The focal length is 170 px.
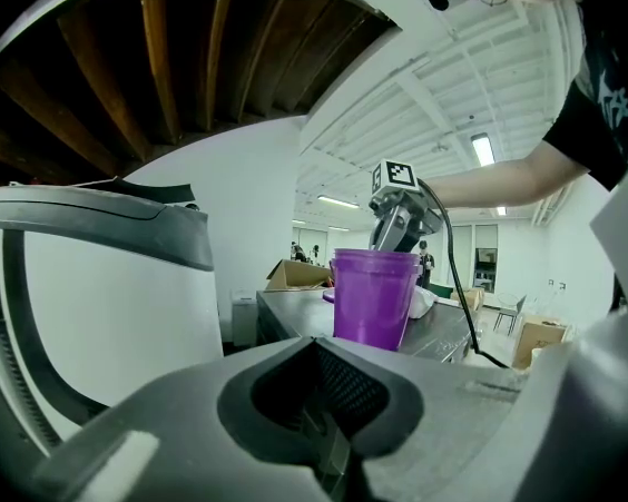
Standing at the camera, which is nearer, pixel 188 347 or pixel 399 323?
pixel 188 347

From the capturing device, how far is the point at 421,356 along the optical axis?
22.5 centimetres

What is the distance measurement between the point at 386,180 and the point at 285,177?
157.6cm

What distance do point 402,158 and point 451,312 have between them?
275.8cm

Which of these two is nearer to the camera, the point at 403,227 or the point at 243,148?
the point at 403,227

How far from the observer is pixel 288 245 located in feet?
5.707

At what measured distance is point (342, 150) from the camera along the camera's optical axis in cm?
241.9

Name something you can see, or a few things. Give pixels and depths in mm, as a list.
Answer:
- bucket (374, 297): 245 mm

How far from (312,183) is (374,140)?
6.231 ft

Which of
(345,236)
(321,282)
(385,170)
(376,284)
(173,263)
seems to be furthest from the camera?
(345,236)

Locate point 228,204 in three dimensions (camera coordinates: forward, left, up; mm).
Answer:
(1341, 738, 410)

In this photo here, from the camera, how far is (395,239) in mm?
272

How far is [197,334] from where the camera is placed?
20.9 cm

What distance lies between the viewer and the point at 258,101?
113.1 cm

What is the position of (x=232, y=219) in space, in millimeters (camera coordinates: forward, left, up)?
(1372, 715, 275)

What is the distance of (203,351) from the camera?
21.5 cm

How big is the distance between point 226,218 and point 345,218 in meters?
3.773

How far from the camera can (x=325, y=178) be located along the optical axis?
3.463 metres
